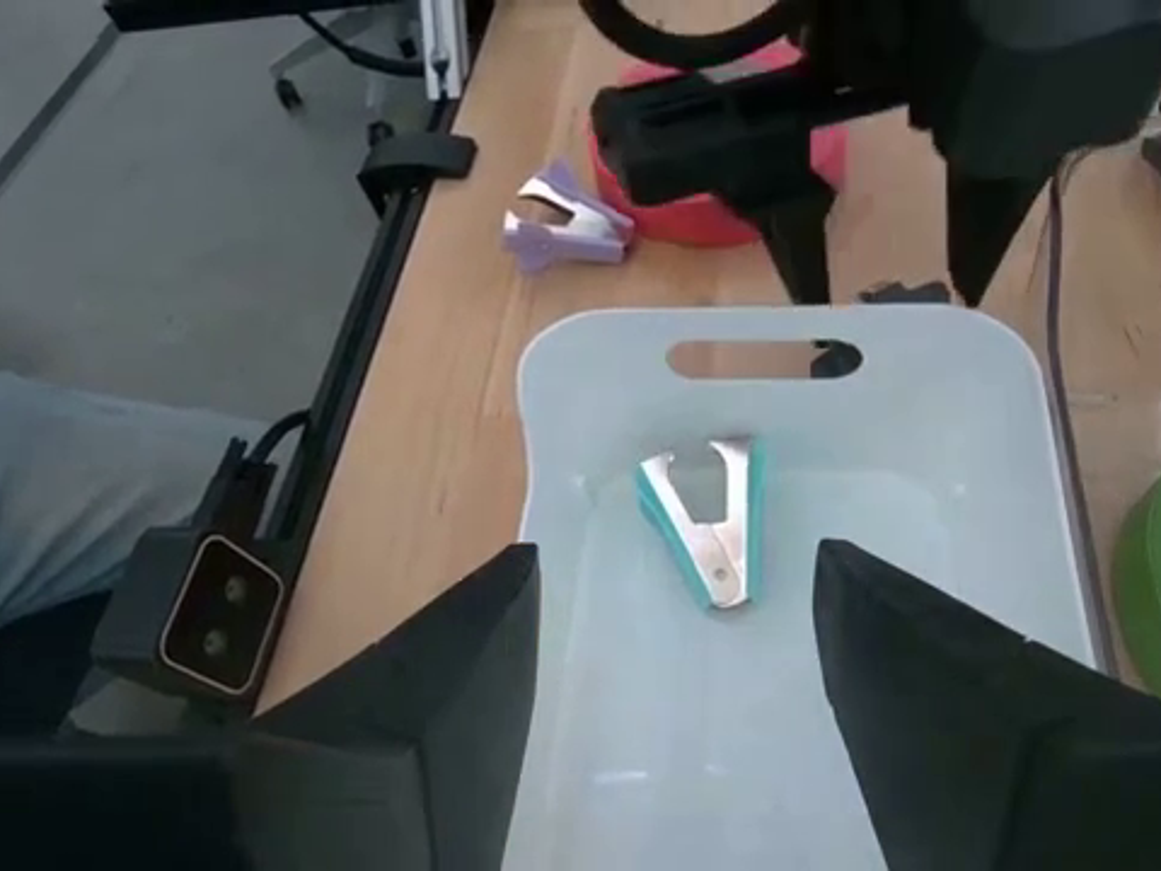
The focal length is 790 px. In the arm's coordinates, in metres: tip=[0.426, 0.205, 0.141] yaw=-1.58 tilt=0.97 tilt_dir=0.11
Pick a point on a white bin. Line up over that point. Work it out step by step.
White bin: at (690, 775)
Going straight down, the gripper lands at: (735, 783)
Offset right in the picture ≈ -0.013 m
Offset up in the picture ≈ 0.002 m
Picture right, in the arm's axes = (cos(yaw), sin(yaw)) = (cos(-1.58), sin(-1.58)) = (-0.009, -1.000)
Picture up, in the arm's axes = (-sin(yaw), cos(yaw)) = (1.000, -0.009)
Move = offset right × picture right + offset up × picture up = -0.013 × (-0.009, -1.000) + 0.002 × (1.000, -0.009) = (0.002, 0.013) m
Target = tip + move = (0.426, 0.205) + (0.002, 0.013) = (0.428, 0.218) m
Distance to move = √(0.002² + 0.013²) = 0.013 m
Already lined up (within 0.02 m)? 0.013 < 0.02, so yes
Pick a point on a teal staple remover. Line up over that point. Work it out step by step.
Teal staple remover: at (717, 548)
Going straight down, the gripper lands at: (735, 783)
Offset right in the picture ≈ 0.000 m
Offset up in the picture ≈ 0.068 m
Picture right, in the arm's axes = (cos(yaw), sin(yaw)) = (cos(-1.58), sin(-1.58)) = (-0.009, -1.000)
Picture up, in the arm's axes = (-sin(yaw), cos(yaw)) = (1.000, -0.009)
Move = offset right × picture right + offset up × picture up = 0.000 × (-0.009, -1.000) + 0.068 × (1.000, -0.009) = (0.068, -0.001) m
Target = tip + move = (0.426, 0.205) + (0.068, -0.001) = (0.494, 0.204) m
Distance to move = √(0.068² + (-0.001)²) = 0.068 m
Already lined up (within 0.02 m)? 0.068 ≥ 0.02, so no
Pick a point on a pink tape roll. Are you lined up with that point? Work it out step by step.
Pink tape roll: at (695, 221)
Going straight down, the gripper lands at: (735, 783)
Offset right in the picture ≈ 0.003 m
Offset up in the picture ≈ 0.222 m
Picture right, in the arm's axes = (cos(yaw), sin(yaw)) = (cos(-1.58), sin(-1.58)) = (-0.009, -1.000)
Picture up, in the arm's axes = (-sin(yaw), cos(yaw)) = (1.000, -0.009)
Move = offset right × picture right + offset up × picture up = 0.003 × (-0.009, -1.000) + 0.222 × (1.000, -0.009) = (0.222, -0.005) m
Target = tip + move = (0.426, 0.205) + (0.222, -0.005) = (0.648, 0.200) m
Distance to move = √(0.222² + (-0.005)²) = 0.222 m
Lined up (within 0.02 m)? 0.222 ≥ 0.02, so no
